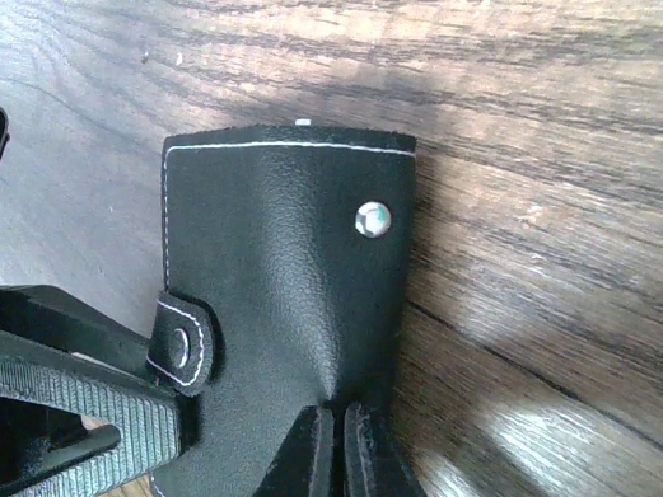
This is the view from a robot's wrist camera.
Weighing pixel (28, 60) against pixel (178, 122) for camera distance, the nearer is pixel (178, 122).
Relative to the camera, pixel (17, 66) sits at a depth of 29.5 cm.
Pixel (23, 284) and pixel (616, 287) are 31.5 cm apart.
Seen from the camera, pixel (23, 284) lies at a depth of 29.3 cm.
Pixel (616, 287) lies at roughly 7.6 cm from the camera.
The camera is separated from pixel (194, 192) by 12.3 cm.
The picture puts pixel (653, 216) at a depth of 7.3 cm.
